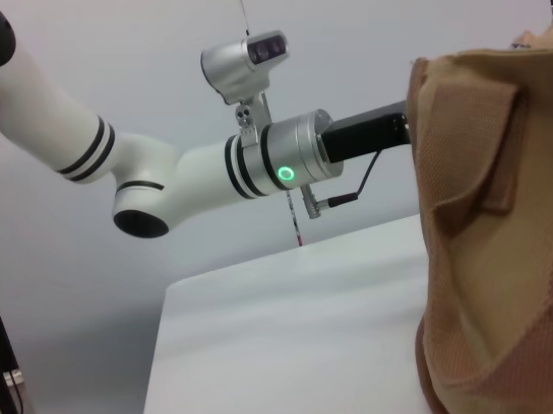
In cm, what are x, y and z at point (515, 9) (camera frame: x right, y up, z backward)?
(32.5, 26.9, -84.1)

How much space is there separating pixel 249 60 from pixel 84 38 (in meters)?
0.39

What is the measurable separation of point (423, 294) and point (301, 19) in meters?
0.42

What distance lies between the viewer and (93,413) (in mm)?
882

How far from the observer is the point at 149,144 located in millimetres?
601

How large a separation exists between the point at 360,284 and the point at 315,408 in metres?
0.23

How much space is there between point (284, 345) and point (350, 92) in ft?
1.35

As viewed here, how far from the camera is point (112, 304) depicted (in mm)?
856

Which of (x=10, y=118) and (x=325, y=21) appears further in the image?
(x=325, y=21)

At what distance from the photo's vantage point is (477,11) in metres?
0.84

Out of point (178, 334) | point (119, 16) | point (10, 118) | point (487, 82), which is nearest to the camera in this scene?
point (487, 82)

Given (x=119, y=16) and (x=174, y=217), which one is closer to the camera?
(x=174, y=217)

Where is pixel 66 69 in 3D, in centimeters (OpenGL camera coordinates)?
(-27.2, 17.9, -80.1)

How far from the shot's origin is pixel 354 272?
2.306ft

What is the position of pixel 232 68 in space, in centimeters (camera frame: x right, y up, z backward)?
(-3.6, 11.4, -50.4)

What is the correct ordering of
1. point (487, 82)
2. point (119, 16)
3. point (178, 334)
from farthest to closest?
point (119, 16), point (178, 334), point (487, 82)

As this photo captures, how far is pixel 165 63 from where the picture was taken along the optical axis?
0.81 metres

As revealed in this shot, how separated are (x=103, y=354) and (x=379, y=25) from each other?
1.940ft

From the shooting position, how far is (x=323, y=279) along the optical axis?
27.76 inches

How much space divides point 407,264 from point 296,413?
11.22 inches

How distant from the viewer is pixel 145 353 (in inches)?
34.45

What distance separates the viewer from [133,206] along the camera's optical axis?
58.8 cm

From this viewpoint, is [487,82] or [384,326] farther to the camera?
[384,326]
